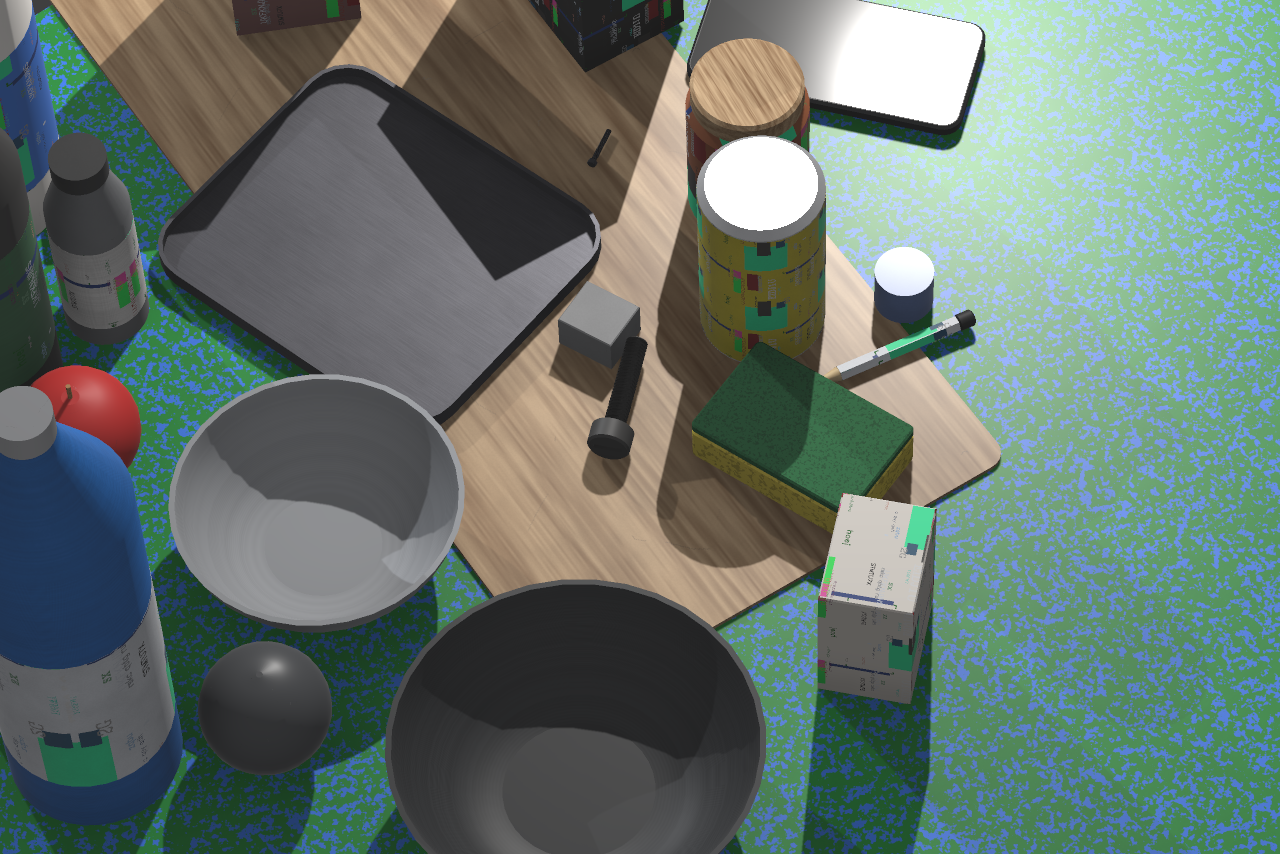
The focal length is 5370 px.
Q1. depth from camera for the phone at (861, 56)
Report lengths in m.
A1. Around 2.91 m.

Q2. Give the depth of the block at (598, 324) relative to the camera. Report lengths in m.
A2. 2.80 m, roughly.

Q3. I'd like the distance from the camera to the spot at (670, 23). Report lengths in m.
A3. 2.93 m, roughly.

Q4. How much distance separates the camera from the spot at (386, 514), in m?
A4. 2.77 m, roughly.

